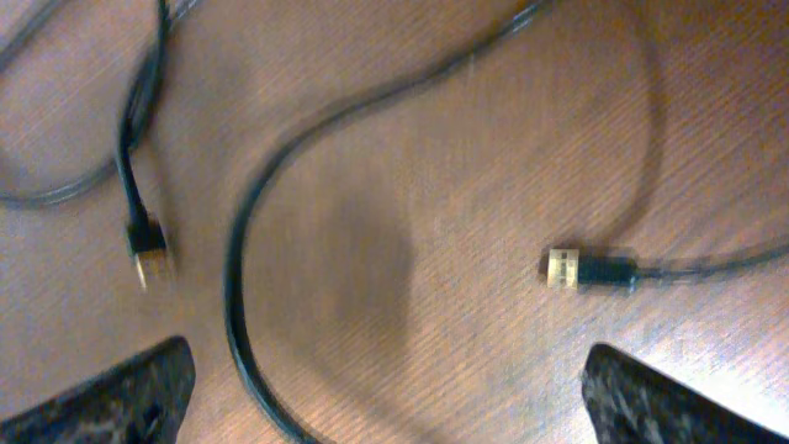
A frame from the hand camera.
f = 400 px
With respect to the fingers, the small plug at [146, 234] is located on the left.
Looking down the gripper's axis, the fingertips are behind the small plug at [146, 234] by 0.099 m.
